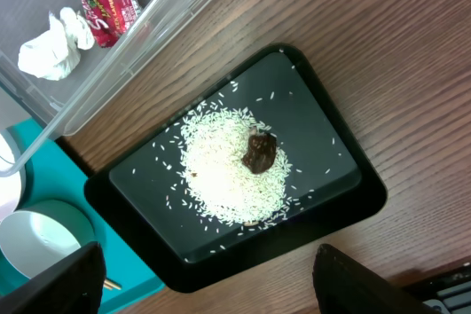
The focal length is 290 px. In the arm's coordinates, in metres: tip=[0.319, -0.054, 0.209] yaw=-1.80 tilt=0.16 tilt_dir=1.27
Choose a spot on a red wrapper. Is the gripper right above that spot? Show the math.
Red wrapper: at (113, 9)
Spot straight below the gripper: (242, 102)
Error right in the image ≈ -0.119 m
Error up in the image ≈ 0.084 m
Image right, in the arm's axes = (cos(yaw), sin(yaw)) = (cos(-1.80), sin(-1.80)) = (-0.227, -0.974)
Image up, in the arm's axes = (-sin(yaw), cos(yaw)) = (0.974, -0.227)
Move = error right * image right + error up * image up = -0.119 * (-0.227, -0.974) + 0.084 * (0.974, -0.227) = (0.109, 0.097) m
Goal = tip + move = (0.319, -0.054) + (0.109, 0.097) = (0.428, 0.043) m
Distance to move = sqrt(0.109^2 + 0.097^2) = 0.146 m
Lined up (within 0.02 m)? 0.146 >= 0.02, so no
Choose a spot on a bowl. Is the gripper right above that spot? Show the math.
Bowl: at (45, 230)
Spot straight below the gripper: (242, 102)
Error right in the image ≈ -0.267 m
Error up in the image ≈ -0.194 m
Image right, in the arm's axes = (cos(yaw), sin(yaw)) = (cos(-1.80), sin(-1.80)) = (-0.227, -0.974)
Image up, in the arm's axes = (-sin(yaw), cos(yaw)) = (0.974, -0.227)
Move = error right * image right + error up * image up = -0.267 * (-0.227, -0.974) + (-0.194) * (0.974, -0.227) = (-0.128, 0.304) m
Goal = tip + move = (0.319, -0.054) + (-0.128, 0.304) = (0.191, 0.250) m
Distance to move = sqrt((-0.128)^2 + 0.304^2) = 0.330 m
Lined up (within 0.02 m)? 0.330 >= 0.02, so no
